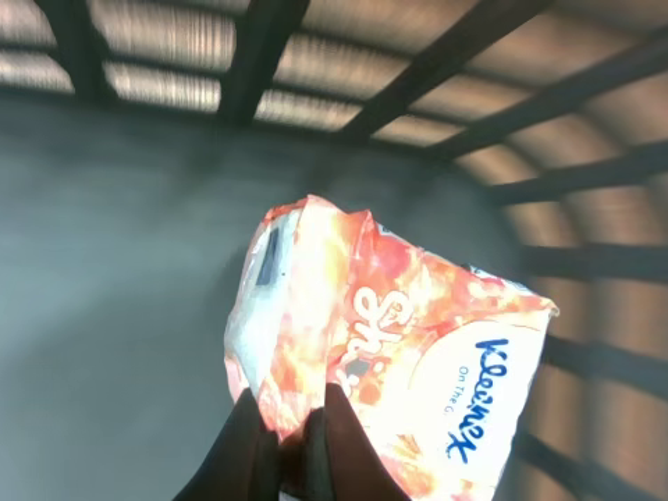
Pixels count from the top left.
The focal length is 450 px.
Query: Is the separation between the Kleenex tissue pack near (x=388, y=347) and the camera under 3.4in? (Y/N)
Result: N.
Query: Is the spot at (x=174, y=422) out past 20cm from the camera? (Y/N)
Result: N.
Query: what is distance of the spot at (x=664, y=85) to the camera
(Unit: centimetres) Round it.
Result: 9cm.
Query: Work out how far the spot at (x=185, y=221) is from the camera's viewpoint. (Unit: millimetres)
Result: 124mm.
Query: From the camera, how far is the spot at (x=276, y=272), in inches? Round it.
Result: 3in.
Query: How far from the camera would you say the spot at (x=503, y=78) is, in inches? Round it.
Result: 4in.
